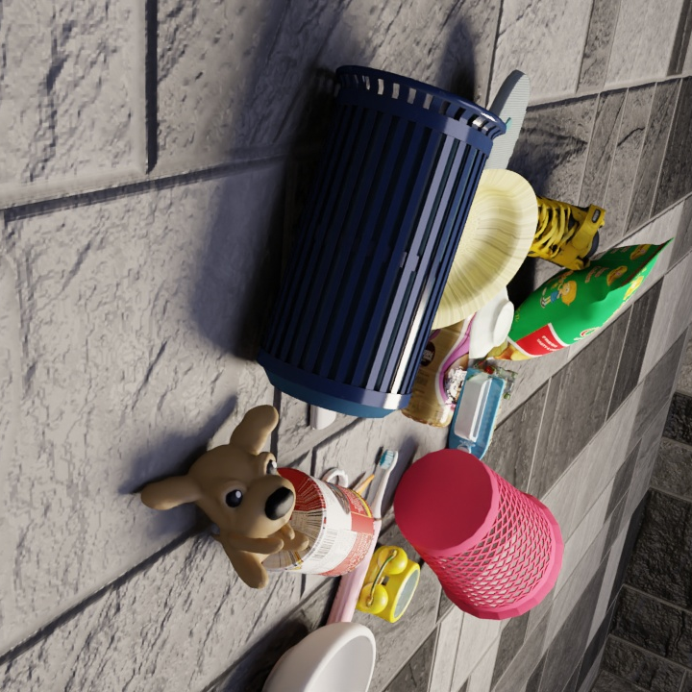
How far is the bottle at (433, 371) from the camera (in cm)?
99.3
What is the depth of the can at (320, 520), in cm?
79.4
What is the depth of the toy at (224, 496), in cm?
69.0
